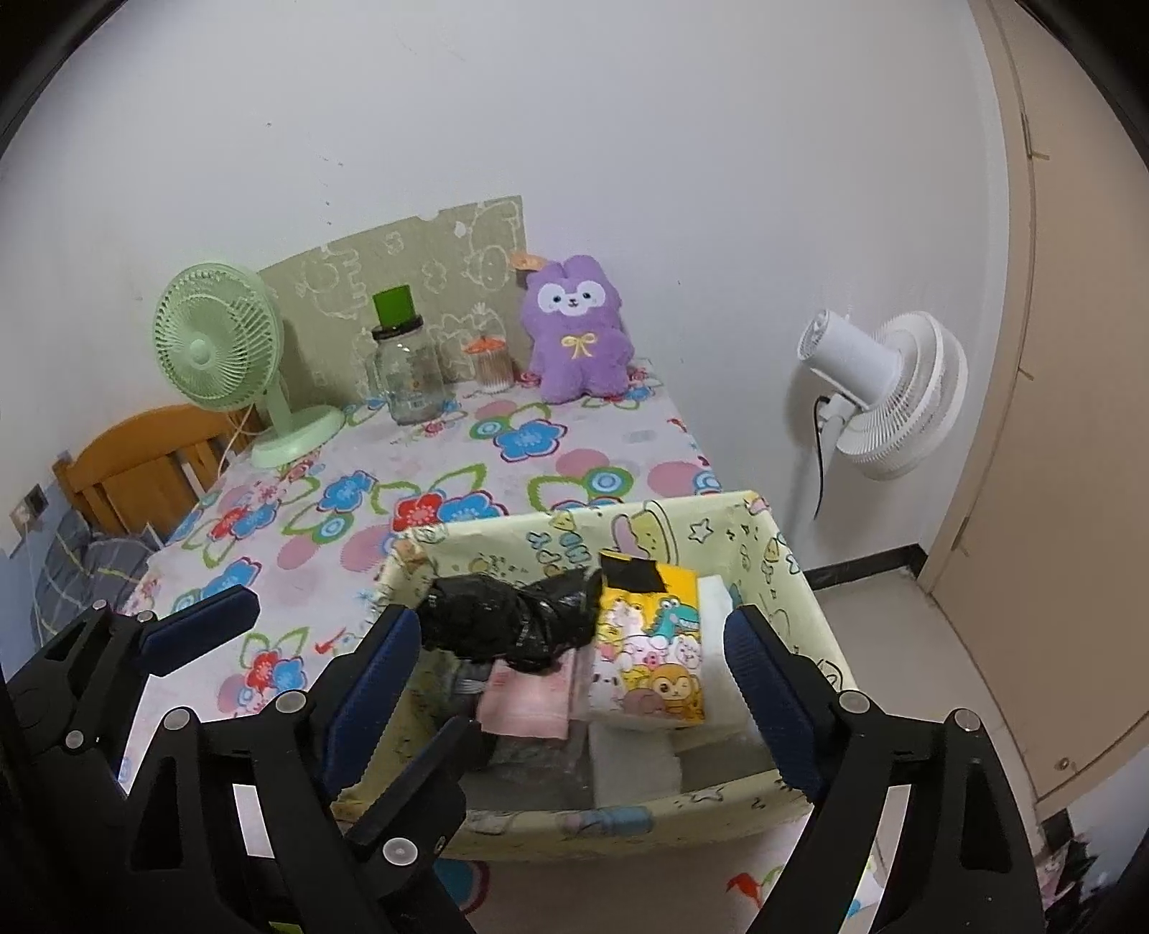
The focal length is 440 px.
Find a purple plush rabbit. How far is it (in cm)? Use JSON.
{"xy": [577, 330], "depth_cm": 54.4}
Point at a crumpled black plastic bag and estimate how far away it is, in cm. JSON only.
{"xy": [504, 617], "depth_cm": 18.7}
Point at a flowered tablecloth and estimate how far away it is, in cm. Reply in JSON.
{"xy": [459, 496], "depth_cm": 42.6}
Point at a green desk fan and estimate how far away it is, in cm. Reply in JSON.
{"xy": [221, 353], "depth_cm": 40.8}
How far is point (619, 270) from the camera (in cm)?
61.6
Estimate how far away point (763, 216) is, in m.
0.562
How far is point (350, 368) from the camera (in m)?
0.670
